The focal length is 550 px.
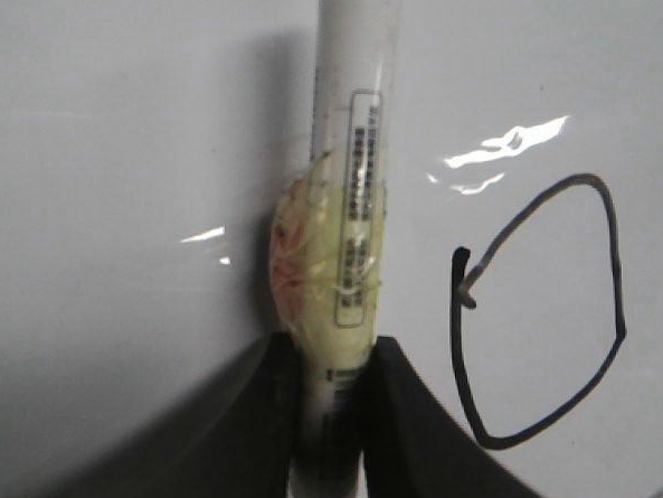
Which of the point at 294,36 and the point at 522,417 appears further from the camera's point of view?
the point at 522,417

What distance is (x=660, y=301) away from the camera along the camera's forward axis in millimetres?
211

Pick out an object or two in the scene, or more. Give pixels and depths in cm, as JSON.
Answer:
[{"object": "marker", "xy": [352, 142], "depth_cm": 9.2}]

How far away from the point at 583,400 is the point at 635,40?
124mm

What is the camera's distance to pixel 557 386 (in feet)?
0.629

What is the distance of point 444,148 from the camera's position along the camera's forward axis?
0.153 m

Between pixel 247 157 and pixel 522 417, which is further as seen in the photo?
pixel 522 417

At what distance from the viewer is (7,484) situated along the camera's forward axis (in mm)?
115

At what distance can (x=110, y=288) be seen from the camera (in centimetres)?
11.6

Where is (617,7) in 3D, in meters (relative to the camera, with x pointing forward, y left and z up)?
(0.174, -0.092, 0.077)

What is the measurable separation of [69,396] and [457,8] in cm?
13.2

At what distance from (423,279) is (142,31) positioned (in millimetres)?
95

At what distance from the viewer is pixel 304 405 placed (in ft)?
0.340

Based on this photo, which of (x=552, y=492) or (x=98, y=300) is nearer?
(x=98, y=300)

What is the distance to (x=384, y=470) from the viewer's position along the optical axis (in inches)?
3.49

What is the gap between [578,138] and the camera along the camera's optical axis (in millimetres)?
175

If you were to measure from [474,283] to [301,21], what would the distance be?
0.090 meters

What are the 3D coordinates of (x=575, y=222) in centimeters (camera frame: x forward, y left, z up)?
(18.2, -8.0, 0.9)
